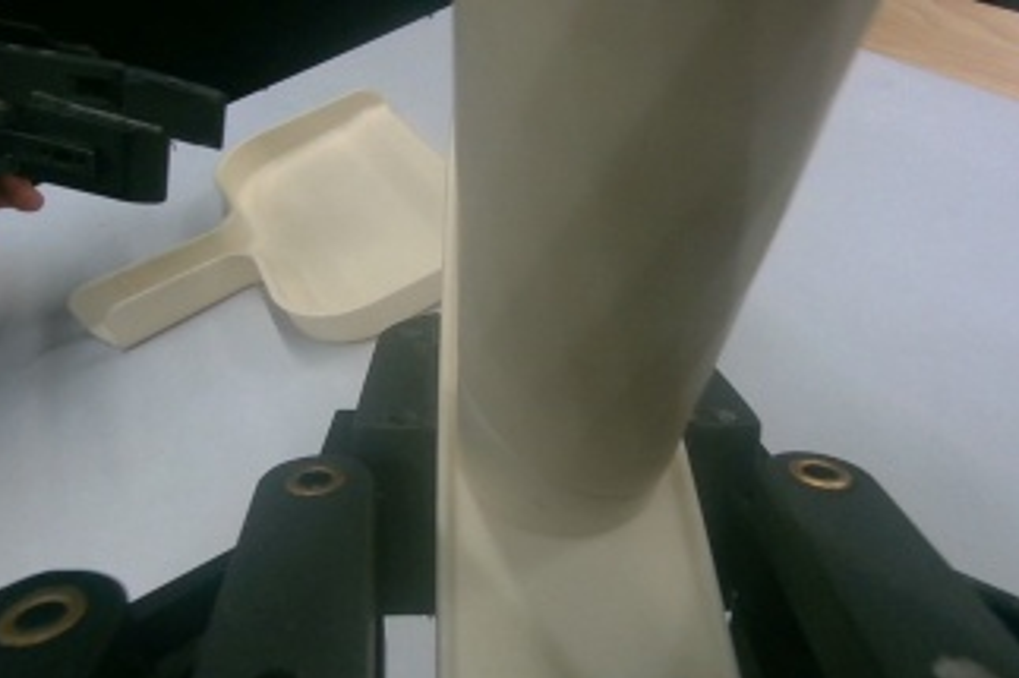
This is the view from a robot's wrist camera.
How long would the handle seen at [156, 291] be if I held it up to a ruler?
81 millimetres

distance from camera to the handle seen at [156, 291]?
289 millimetres

